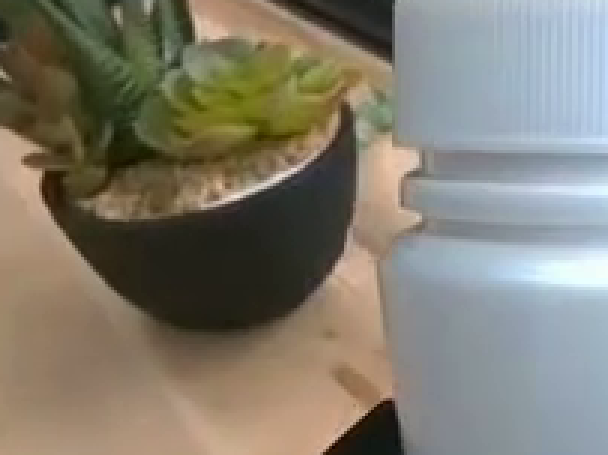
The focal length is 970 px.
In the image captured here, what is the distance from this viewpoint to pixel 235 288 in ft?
1.026

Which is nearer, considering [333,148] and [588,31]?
[588,31]

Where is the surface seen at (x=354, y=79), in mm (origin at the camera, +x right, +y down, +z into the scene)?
(18, -47, 315)

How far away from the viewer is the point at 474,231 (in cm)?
7.5

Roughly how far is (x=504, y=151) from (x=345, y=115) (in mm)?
252

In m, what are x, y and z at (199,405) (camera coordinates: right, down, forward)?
(-0.030, 0.055, 0.309)

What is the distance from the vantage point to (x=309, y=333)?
0.326 m

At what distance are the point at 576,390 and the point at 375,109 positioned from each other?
0.376 meters

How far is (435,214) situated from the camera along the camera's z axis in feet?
0.253

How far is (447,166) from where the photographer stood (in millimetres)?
77

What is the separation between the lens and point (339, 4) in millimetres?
550

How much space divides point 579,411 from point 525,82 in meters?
0.025

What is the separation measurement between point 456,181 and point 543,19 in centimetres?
1.4

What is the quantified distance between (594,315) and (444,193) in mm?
16

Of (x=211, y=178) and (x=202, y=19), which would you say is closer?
(x=211, y=178)

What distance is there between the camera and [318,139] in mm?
308

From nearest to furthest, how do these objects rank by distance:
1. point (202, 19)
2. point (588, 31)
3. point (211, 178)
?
point (588, 31) < point (211, 178) < point (202, 19)

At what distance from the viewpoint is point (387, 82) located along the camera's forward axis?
18.58 inches

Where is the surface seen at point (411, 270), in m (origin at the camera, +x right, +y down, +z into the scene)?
(0.009, 0.003, 0.079)

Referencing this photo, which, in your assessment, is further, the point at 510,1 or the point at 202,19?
the point at 202,19

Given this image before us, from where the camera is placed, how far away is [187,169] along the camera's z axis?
30.9 centimetres

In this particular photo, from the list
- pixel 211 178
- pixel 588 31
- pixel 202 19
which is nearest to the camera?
pixel 588 31

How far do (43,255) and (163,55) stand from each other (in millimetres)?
115
